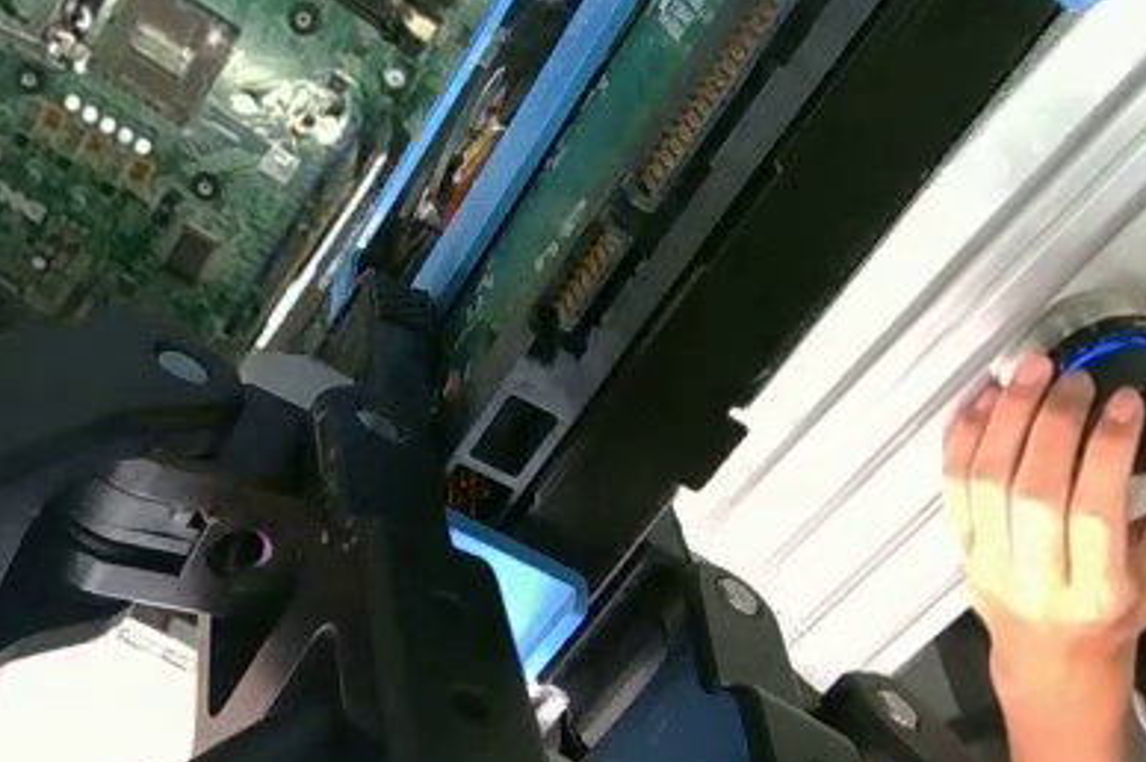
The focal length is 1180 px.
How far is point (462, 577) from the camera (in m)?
0.095
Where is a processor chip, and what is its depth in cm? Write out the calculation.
Pixel: (163, 45)
Edge pixels: (112, 15), (216, 78)
Size in the image = √((216 - 112)² + (78 - 15)²) = 122 px
Real size ≈ 4.2 cm
Depth = focal length · real size / size in the image = 1180 · 4.2 / 122 = 40.6 cm
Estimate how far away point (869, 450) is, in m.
0.531
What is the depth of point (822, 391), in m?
0.515
